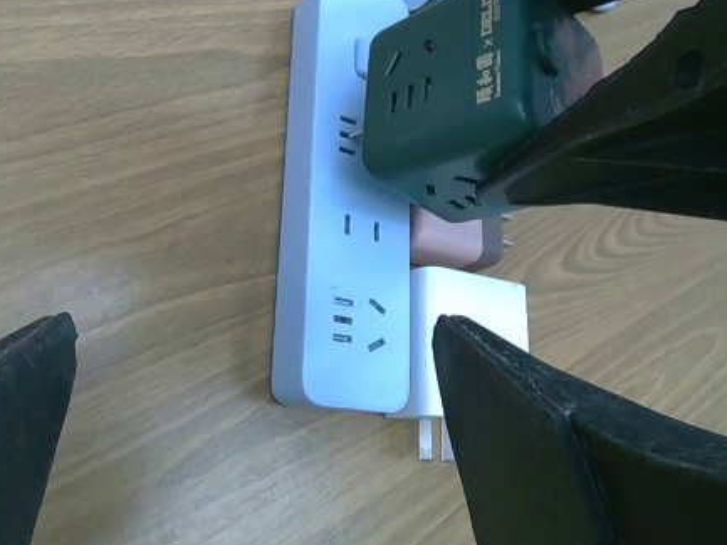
In photo terms, if a rope tied to the dark green cube adapter at 479,69 is pulled leftwards, does the dark green cube adapter at 479,69 move toward the centre or away from the centre? -> toward the centre
Which sideways direction, right or left, would bring the gripper nearer to the dark green cube adapter at 479,69 as the camera sees it? -> right
